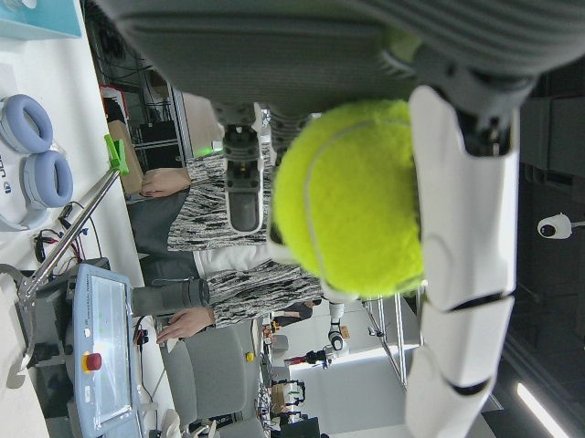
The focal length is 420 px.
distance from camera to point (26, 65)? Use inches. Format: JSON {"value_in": 31.2}
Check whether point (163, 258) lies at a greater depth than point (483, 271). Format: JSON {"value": true}
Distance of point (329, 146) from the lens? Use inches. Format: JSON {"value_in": 3.9}
